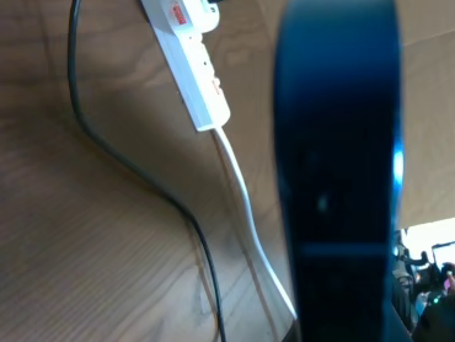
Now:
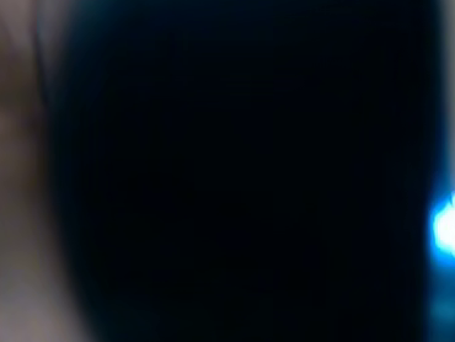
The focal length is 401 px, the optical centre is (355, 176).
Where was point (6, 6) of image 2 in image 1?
out of view
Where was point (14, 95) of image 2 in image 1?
[47, 69]
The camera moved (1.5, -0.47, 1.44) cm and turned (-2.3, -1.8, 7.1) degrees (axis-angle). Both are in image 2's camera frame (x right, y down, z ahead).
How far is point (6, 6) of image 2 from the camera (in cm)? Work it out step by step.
Match in image 1: out of view, so can't triangulate
Depth by eye ≈ 28.5 cm
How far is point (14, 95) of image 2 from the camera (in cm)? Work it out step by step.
Match in image 1: (47, 69)
Lens distortion: too large to triangulate
Depth by eye ≈ 26.6 cm
